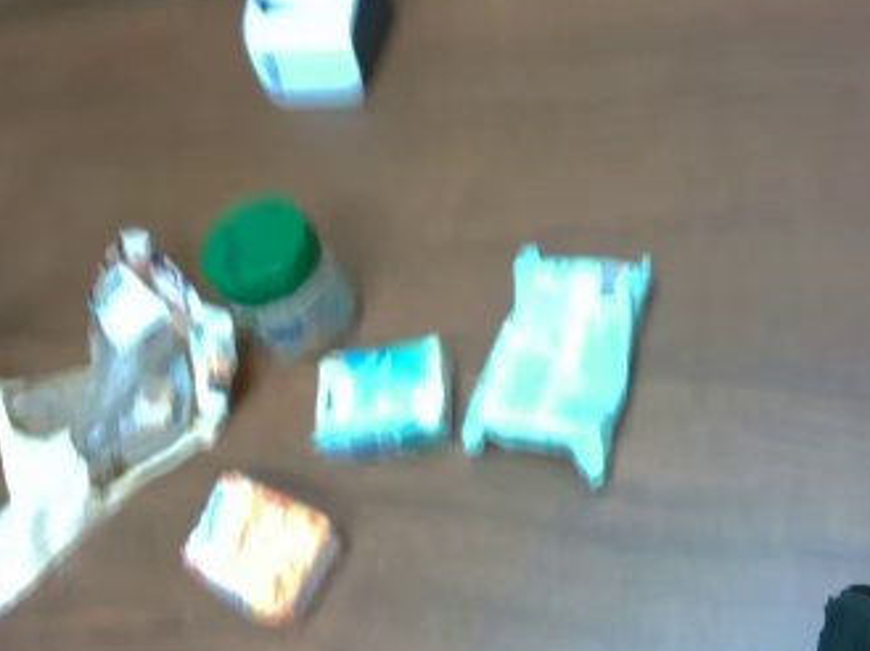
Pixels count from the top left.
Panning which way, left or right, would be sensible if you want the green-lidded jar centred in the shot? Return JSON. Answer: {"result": "left"}
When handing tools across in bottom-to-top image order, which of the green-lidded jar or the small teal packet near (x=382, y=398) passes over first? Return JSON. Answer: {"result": "the small teal packet"}
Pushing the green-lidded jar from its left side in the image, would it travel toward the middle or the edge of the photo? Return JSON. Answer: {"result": "the middle"}
